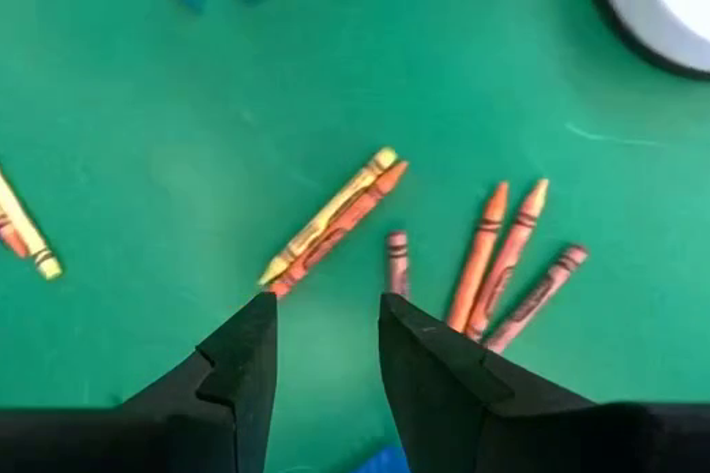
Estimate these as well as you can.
**Which half of the frame is the better place to drop a tool that must not touch the yellow crayon near (47, 265), left or right?**
right

**Should someone who says the brown crayon near (574, 256) appears right of the gripper in the wrist camera view be corrected?**
no

**Suppose the camera faces due south. Is the brown crayon near (574, 256) on the west or east side of the yellow crayon near (47, 265)?**
west

